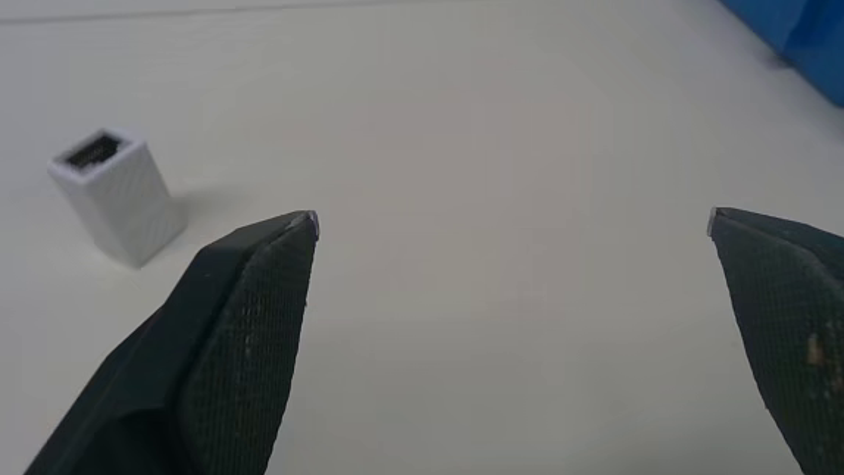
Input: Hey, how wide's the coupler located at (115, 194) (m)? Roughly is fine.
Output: Around 0.03 m, I'd say.
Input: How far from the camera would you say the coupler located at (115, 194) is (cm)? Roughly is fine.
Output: The depth is 18 cm.
